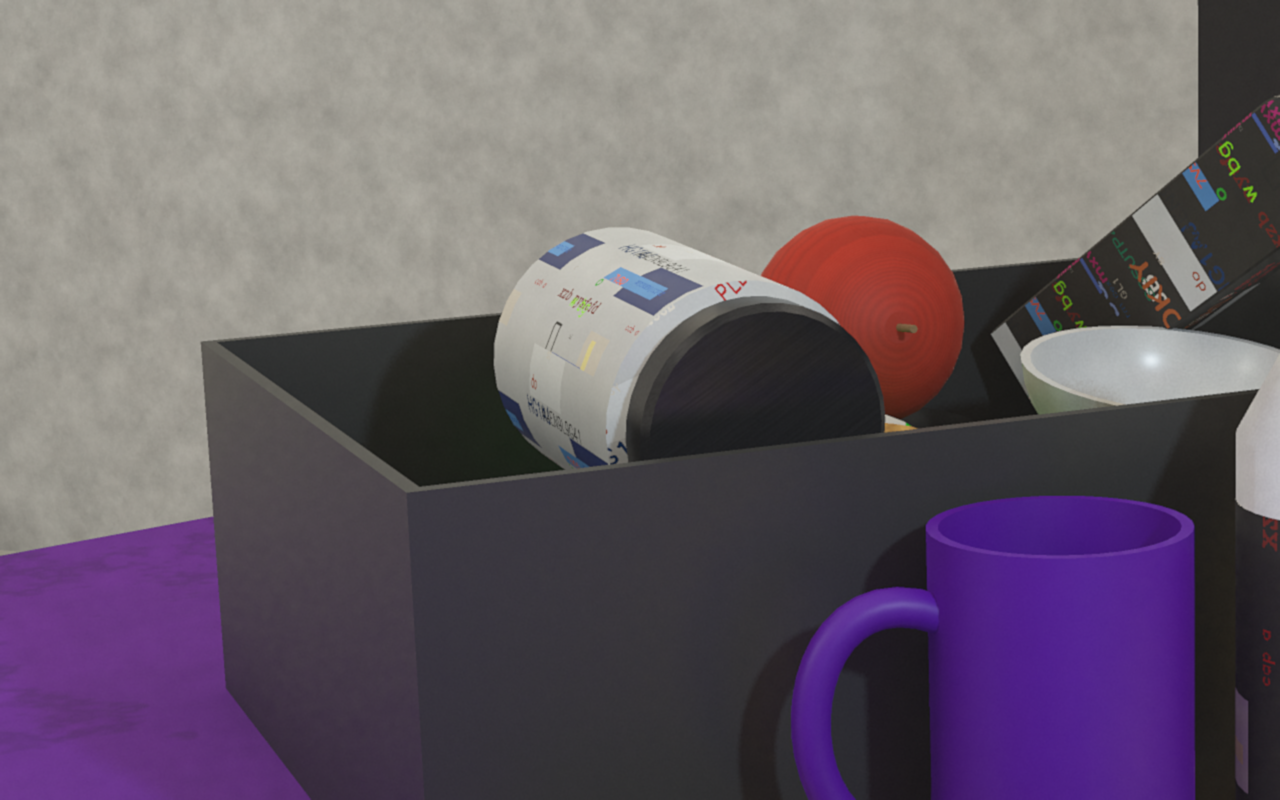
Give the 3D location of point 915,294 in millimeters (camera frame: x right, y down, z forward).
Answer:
(88, -34, 842)

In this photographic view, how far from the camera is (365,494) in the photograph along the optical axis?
0.68m

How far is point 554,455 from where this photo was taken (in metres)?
0.77

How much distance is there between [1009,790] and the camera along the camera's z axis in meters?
0.64

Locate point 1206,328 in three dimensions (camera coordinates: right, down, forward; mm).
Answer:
(213, -27, 996)

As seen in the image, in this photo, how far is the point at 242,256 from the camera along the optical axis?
158.19 inches

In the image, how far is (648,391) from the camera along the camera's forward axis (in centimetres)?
68.7

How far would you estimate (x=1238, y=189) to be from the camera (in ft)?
2.65

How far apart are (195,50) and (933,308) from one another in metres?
3.27

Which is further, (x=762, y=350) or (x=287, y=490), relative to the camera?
(x=287, y=490)

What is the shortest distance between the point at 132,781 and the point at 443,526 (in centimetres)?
21.6

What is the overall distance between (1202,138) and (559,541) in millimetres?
944

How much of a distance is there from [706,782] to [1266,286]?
0.37 metres

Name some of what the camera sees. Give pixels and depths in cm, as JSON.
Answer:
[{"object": "jar", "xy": [671, 356], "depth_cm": 68.6}]

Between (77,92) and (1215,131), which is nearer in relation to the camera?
(1215,131)

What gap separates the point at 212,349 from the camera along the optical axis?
0.86m

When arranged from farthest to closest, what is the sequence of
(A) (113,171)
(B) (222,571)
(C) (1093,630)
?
(A) (113,171), (B) (222,571), (C) (1093,630)

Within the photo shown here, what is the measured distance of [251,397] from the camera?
810 millimetres
